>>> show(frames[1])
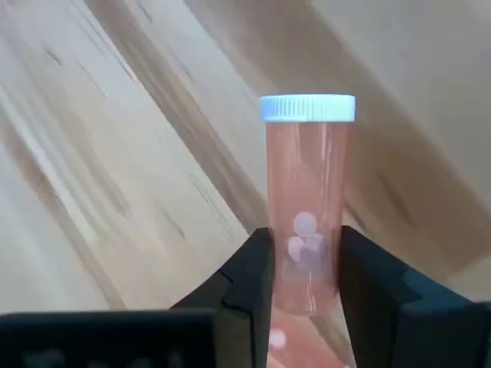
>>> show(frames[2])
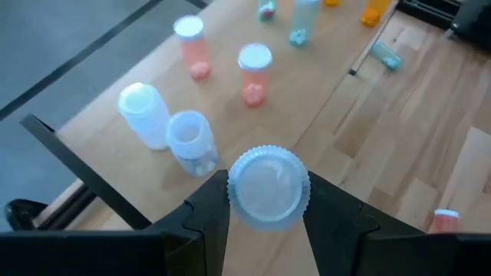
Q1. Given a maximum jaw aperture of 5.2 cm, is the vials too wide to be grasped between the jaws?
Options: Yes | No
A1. No

